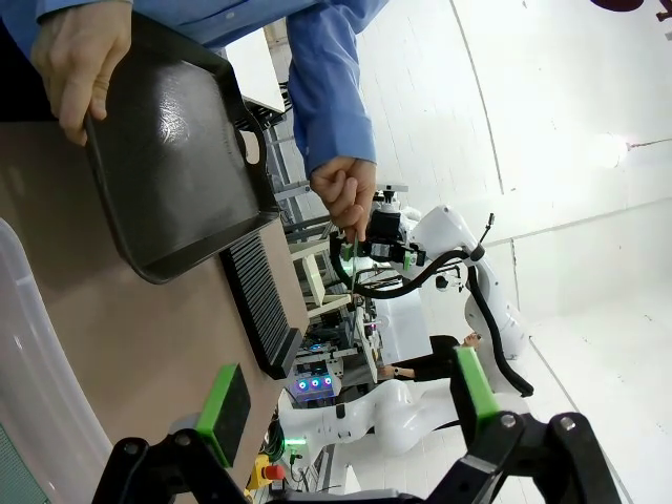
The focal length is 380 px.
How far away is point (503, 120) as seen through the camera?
3.920 metres

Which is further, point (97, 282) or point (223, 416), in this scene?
point (97, 282)

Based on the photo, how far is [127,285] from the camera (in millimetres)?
411

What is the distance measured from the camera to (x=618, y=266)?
423.0 cm

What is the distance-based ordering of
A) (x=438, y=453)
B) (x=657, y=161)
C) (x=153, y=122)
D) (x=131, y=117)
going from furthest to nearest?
(x=657, y=161)
(x=438, y=453)
(x=153, y=122)
(x=131, y=117)

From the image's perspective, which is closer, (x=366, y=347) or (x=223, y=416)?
(x=223, y=416)

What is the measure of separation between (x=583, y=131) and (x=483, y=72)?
1.448 m

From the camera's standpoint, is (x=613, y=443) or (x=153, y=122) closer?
(x=153, y=122)

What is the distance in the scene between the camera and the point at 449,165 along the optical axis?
4.168 m

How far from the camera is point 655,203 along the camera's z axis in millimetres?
3860

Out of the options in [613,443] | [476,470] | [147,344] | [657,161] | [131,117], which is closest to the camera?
[476,470]

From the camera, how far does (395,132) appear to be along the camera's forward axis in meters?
4.134

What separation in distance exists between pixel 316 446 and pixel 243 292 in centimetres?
57.0

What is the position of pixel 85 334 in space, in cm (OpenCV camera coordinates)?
(-25.5, 7.8, 32.5)

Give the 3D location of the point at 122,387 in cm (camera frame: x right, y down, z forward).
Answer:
(-23.4, 14.3, 35.7)

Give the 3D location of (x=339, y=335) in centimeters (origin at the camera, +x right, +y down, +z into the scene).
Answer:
(3.4, 66.3, 320.6)

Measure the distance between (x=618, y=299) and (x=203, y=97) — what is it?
225.55 inches

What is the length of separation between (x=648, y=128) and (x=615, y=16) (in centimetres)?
155.2

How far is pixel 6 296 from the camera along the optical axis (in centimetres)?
18.2

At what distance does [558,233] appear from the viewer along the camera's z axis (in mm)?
4242

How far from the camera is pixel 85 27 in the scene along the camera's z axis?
205 millimetres

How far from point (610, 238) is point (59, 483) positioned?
5.547 meters

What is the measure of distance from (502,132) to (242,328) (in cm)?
420.0
